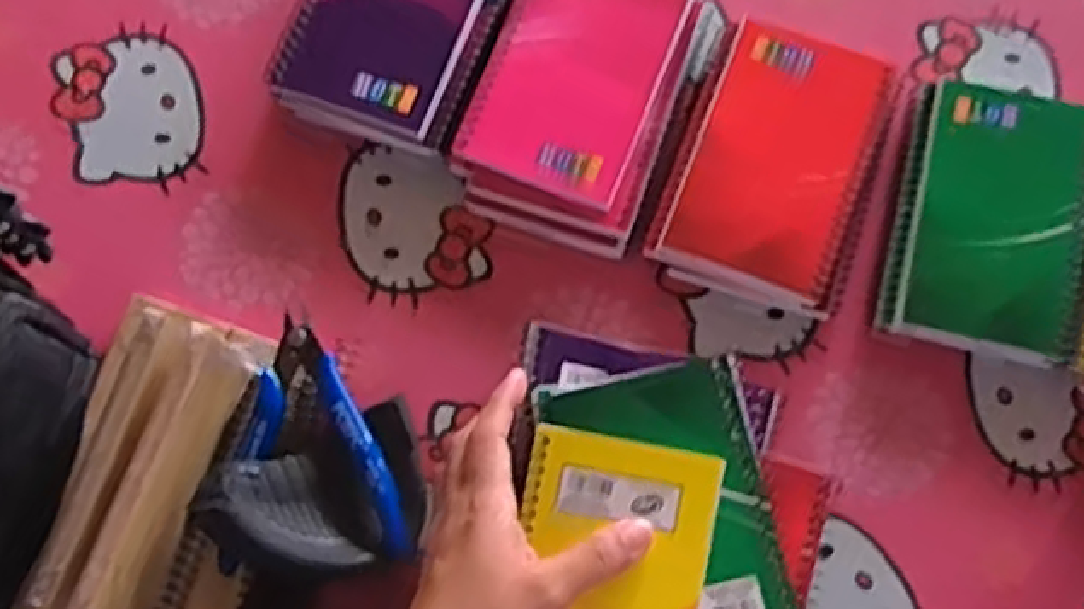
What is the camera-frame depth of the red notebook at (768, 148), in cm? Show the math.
Opposite edges: (808, 37), (732, 294)
Physical size parallel to the image plane: about 13.2 cm
Apparent size = sqrt((808 - 732)^2 + (294 - 37)^2) = 268 px
Focal length: about 1040 px
Depth = focal length * physical size / apparent size = 1040 * 13.2 / 268 = 51.2 cm
